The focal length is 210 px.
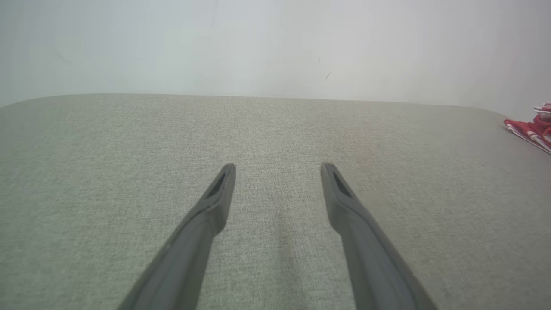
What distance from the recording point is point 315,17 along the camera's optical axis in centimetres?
45.3

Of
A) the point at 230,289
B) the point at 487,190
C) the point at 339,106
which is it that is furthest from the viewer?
the point at 339,106

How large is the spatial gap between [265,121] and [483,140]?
1.125ft

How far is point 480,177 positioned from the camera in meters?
0.23

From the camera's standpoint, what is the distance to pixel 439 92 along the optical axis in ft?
2.06

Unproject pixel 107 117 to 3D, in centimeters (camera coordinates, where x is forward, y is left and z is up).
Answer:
(25.2, 21.0, 5.7)

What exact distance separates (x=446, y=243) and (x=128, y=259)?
0.23 meters

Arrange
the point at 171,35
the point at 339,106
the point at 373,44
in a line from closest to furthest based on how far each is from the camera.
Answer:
the point at 339,106, the point at 171,35, the point at 373,44

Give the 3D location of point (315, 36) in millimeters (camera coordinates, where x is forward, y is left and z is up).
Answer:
(475, -87, 292)

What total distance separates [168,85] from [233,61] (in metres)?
0.16

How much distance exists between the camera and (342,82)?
0.55 metres

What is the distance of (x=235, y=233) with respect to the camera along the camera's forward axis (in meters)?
0.15

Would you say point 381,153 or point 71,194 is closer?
point 71,194

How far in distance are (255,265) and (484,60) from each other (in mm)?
860

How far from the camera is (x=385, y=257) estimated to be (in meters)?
0.06

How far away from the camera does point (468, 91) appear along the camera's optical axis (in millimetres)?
647

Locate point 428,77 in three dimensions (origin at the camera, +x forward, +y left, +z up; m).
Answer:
(0.590, -0.436, 0.249)

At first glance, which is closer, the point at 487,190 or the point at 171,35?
the point at 487,190

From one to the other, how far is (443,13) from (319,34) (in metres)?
0.32

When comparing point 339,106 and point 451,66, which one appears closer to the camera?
point 339,106

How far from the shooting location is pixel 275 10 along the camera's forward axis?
0.43 meters

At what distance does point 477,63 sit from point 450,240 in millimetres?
713

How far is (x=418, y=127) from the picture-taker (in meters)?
0.32
